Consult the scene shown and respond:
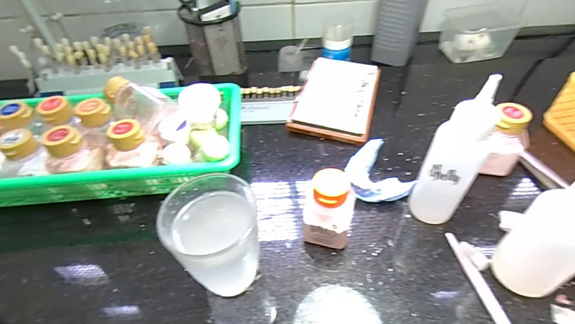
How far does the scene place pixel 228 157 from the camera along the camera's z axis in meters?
0.31

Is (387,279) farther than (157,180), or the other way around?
(157,180)

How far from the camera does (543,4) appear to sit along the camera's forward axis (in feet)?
1.82

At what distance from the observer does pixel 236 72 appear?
1.686ft

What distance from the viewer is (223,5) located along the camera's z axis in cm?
44.3

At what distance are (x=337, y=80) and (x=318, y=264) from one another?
0.26 metres

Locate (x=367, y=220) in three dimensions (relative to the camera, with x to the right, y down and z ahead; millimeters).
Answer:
(77, 56, 321)

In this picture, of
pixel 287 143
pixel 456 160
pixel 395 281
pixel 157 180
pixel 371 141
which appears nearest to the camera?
pixel 456 160

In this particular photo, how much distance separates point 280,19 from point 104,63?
290 mm

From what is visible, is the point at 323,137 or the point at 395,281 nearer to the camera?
the point at 395,281

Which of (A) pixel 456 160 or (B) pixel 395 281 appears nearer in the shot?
(A) pixel 456 160

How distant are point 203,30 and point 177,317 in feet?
1.18

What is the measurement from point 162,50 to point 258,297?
0.44m

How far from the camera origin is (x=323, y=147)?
0.39 metres

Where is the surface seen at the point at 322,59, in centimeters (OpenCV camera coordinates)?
(5.1, -14.9, 48.8)

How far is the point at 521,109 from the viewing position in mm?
311

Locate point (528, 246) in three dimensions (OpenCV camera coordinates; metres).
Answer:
(0.176, 0.062, 0.243)

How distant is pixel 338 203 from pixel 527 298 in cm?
16.9

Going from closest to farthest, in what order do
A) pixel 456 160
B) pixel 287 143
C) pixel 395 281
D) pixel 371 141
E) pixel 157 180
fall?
pixel 456 160 → pixel 395 281 → pixel 157 180 → pixel 371 141 → pixel 287 143

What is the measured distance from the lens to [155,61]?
1.414ft

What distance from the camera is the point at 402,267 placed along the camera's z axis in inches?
11.33

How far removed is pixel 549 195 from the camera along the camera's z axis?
224 mm

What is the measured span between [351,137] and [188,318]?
9.82 inches
